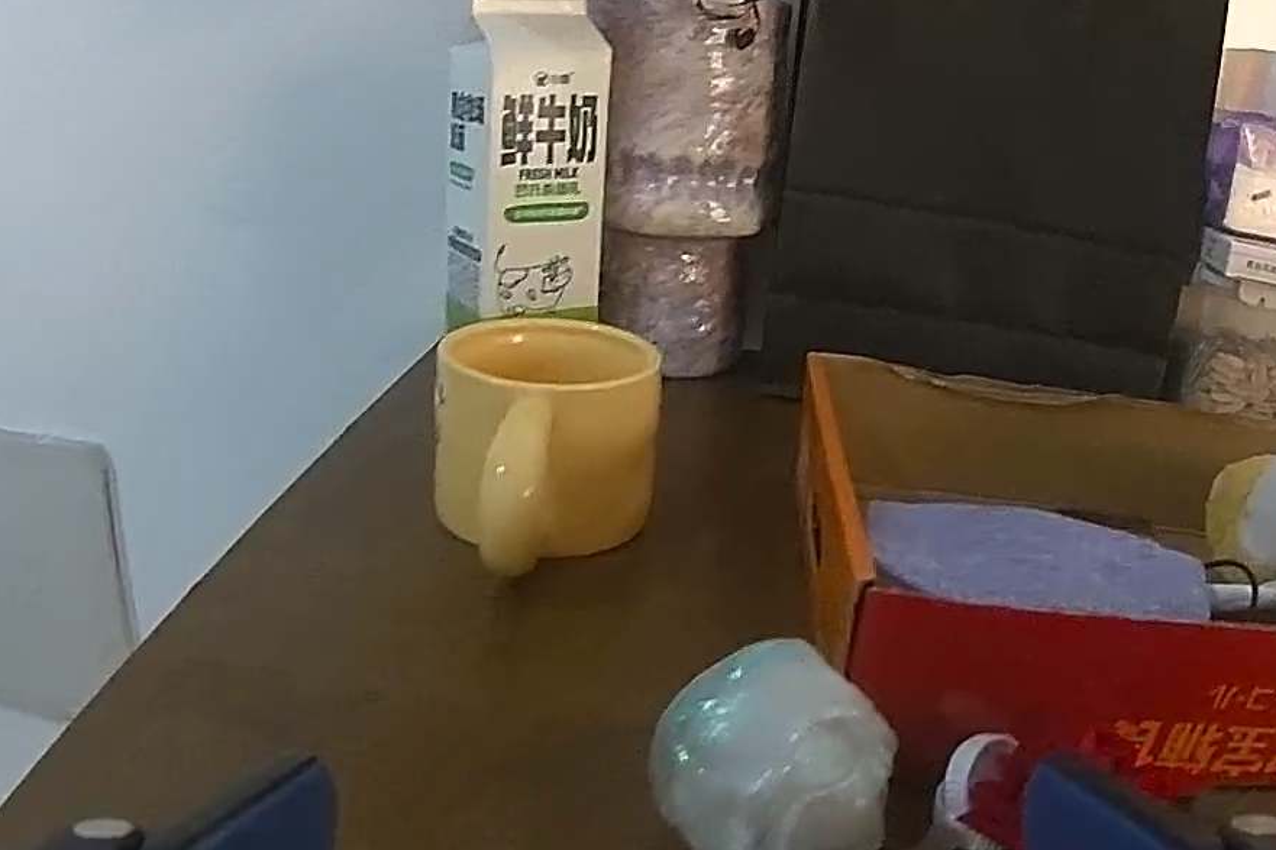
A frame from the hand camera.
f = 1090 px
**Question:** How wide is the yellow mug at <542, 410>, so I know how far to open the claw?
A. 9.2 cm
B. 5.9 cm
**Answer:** A

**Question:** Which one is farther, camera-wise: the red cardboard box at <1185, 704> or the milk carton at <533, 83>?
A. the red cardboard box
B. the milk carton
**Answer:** B

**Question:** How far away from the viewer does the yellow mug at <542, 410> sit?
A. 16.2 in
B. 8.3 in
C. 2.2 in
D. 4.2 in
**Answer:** A

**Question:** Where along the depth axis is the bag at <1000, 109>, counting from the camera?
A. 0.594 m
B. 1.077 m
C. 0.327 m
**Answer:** A

